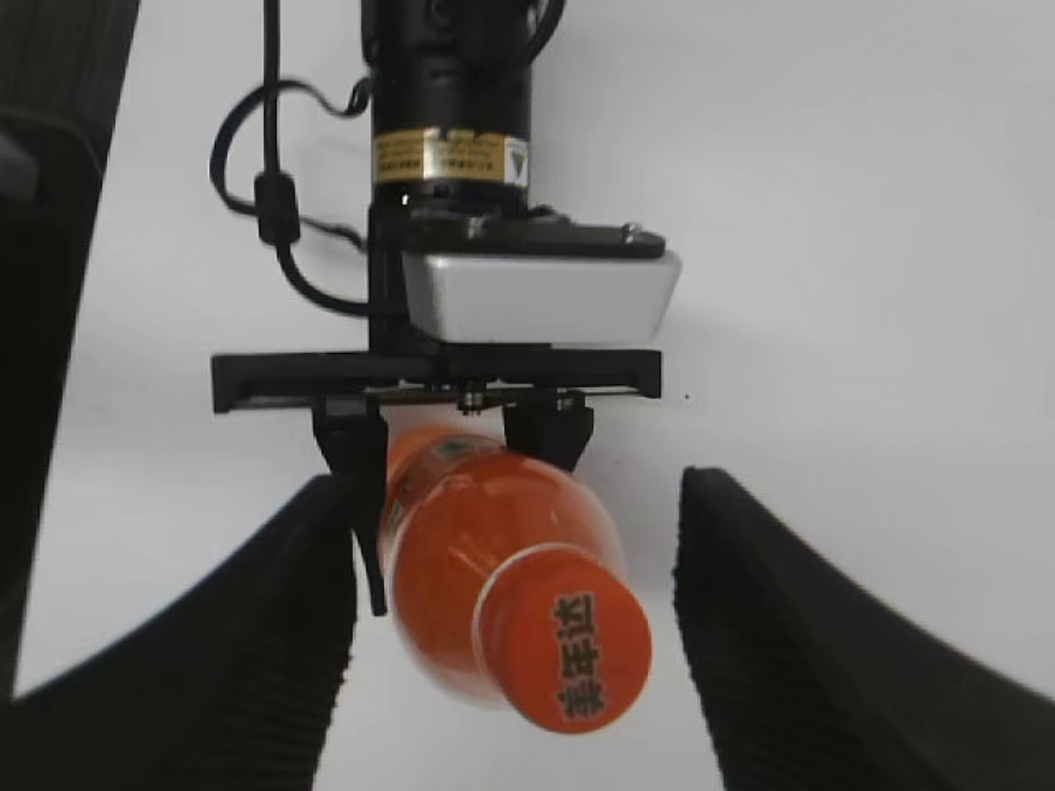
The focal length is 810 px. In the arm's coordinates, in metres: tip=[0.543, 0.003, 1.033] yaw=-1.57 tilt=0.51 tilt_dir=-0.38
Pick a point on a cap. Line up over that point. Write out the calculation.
Cap: pixel (567, 640)
Going straight down, the gripper lands at: (448, 480)
Error right in the image ~ 0.013 m
Error up in the image ~ -0.022 m
Image right, in the arm's axes = (cos(yaw), sin(yaw)) = (cos(-1.57), sin(-1.57)) = (0.001, -1.000)
Image up, in the arm's axes = (-sin(yaw), cos(yaw)) = (1.000, 0.001)
Move = error right * image right + error up * image up = 0.013 * (0.001, -1.000) + (-0.022) * (1.000, 0.001) = (-0.022, -0.013) m
Target = tip + move = (0.543, 0.003) + (-0.022, -0.013) = (0.521, -0.010) m
Distance to move = sqrt((-0.022)**2 + (-0.013)**2) = 0.026 m
Lined up before moving (within 0.02 m)? 0.026 >= 0.02, so no
